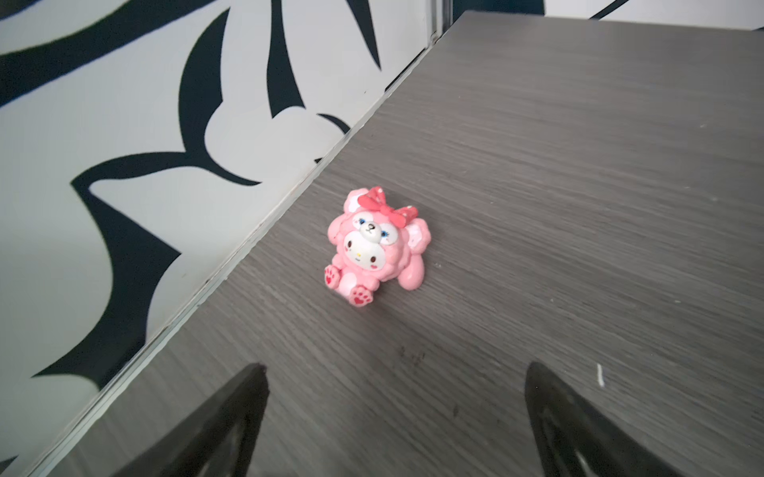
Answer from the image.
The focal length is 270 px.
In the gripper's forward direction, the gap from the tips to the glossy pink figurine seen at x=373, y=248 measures 2.8 in.
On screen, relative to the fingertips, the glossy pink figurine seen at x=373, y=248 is higher.
